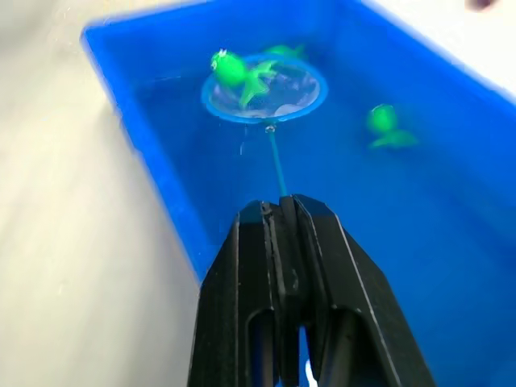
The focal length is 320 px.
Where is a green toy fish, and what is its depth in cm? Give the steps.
Pixel: (231, 72)
Edge pixels: (215, 75), (267, 86)
Apparent size = √((267 - 215)² + (86 - 75)²) = 53 px
True size ≈ 3.3 cm
Distance = focal length · true size / apparent size = 320 · 3.3 / 53 = 19.9 cm
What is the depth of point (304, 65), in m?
0.20
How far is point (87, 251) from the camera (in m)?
0.20
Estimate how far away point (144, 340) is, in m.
0.17
